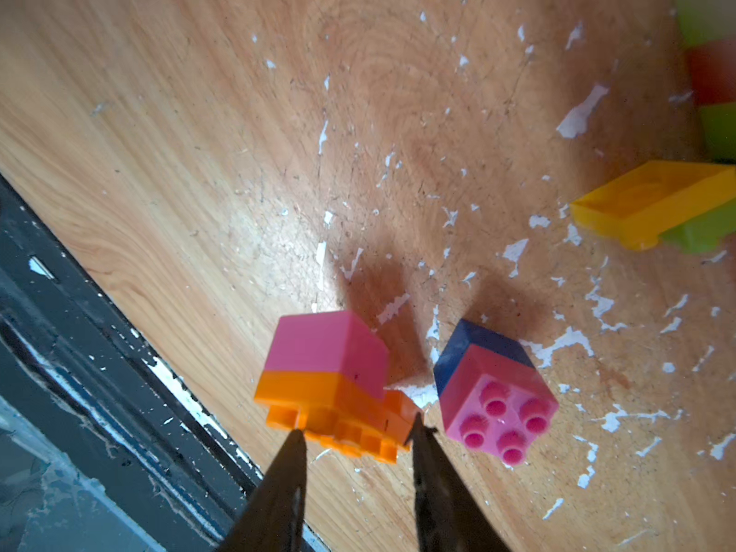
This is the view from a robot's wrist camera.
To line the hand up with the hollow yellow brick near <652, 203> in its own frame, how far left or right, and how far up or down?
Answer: right: 3.6 in, up: 2.4 in
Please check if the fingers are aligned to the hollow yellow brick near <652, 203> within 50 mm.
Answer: no
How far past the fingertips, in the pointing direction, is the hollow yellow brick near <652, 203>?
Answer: 1.3 in
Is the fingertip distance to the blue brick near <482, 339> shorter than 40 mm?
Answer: no
